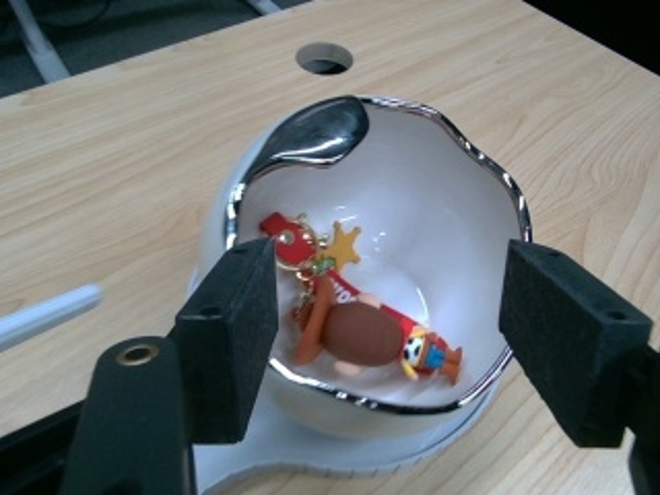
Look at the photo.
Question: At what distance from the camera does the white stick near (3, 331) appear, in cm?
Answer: 10.3 cm

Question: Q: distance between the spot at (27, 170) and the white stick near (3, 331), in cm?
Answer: 23.5 cm

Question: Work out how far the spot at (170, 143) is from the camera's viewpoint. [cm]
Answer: 31.3 cm

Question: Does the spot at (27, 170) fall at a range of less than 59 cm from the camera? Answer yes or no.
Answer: yes

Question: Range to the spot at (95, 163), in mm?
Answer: 298 mm

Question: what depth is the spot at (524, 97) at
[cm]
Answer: 36.9 cm

